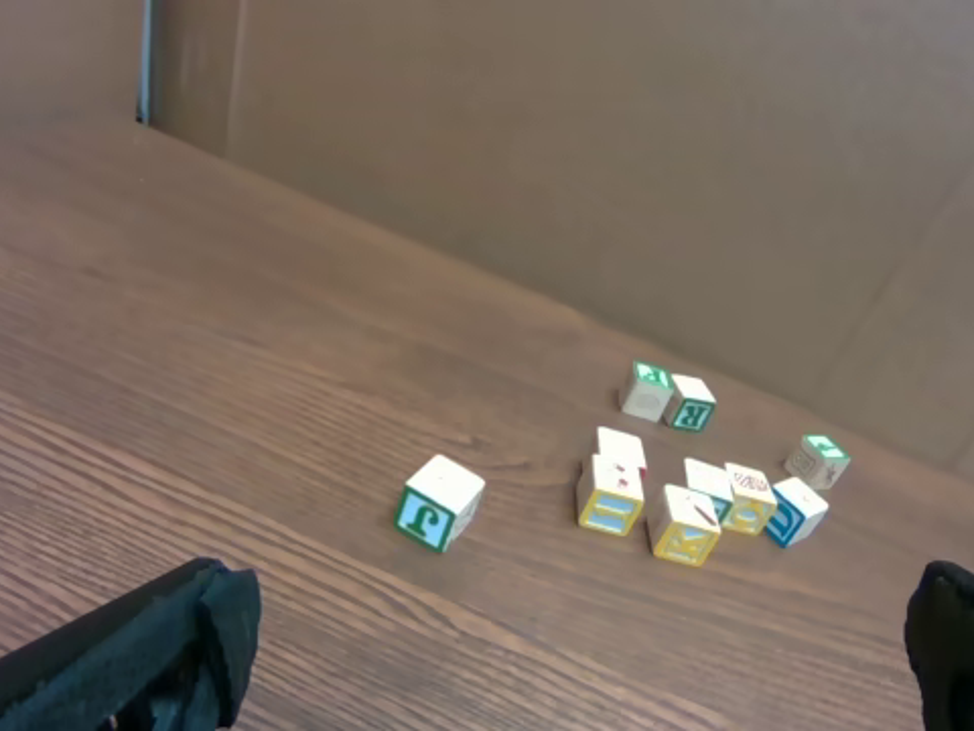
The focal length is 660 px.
[request] which way must the lettered cube located at [684, 530] travel sideways to end up centred in the photo? Answer in JSON.
[reply] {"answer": "left"}
[request] Is the X-marked cube located at [607, 494] less wide than 25 mm? Answer in JSON.
[reply] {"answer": false}
[request] Would you say the lettered cube located at [684, 530] is wider than 100 mm? Answer in JSON.
[reply] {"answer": false}
